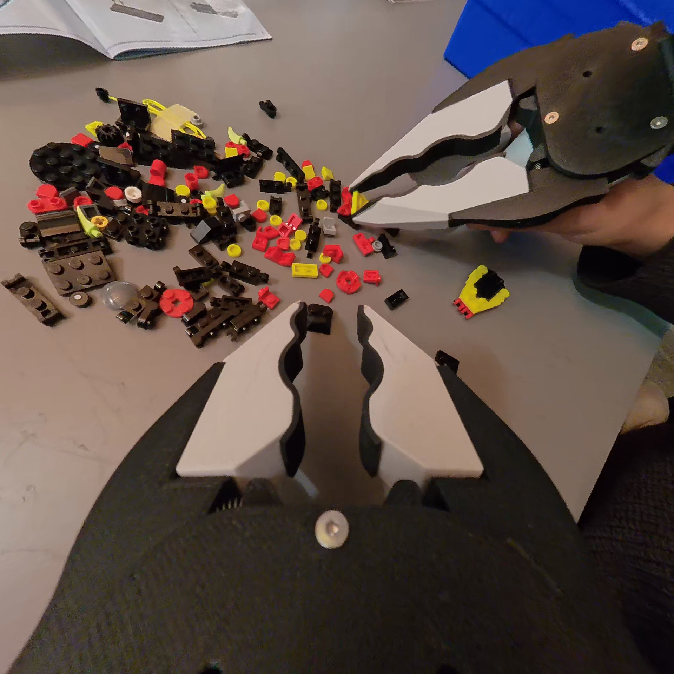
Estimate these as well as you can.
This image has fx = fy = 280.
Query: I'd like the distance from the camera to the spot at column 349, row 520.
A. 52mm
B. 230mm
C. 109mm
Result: A
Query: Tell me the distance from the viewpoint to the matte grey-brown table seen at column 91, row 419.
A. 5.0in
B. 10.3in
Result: A
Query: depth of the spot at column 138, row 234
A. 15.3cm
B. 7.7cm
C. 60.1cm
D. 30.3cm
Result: A
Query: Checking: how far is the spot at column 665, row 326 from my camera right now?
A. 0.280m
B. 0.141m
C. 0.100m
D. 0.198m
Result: A
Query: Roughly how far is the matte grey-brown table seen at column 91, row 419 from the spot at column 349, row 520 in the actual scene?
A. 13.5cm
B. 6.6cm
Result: A
